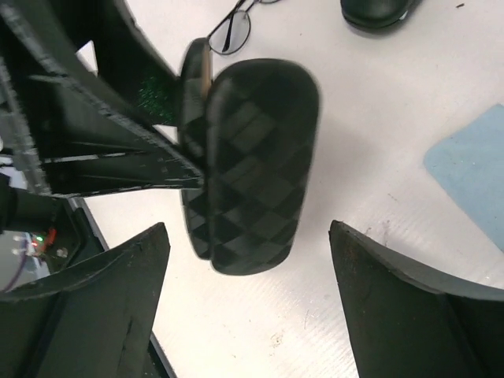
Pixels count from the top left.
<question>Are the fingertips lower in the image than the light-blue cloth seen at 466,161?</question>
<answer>yes</answer>
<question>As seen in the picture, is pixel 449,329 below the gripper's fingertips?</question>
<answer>yes</answer>
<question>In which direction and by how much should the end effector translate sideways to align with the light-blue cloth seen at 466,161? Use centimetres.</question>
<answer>right 15.4 cm</answer>
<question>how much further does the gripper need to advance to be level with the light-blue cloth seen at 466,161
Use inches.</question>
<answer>2.9 in</answer>
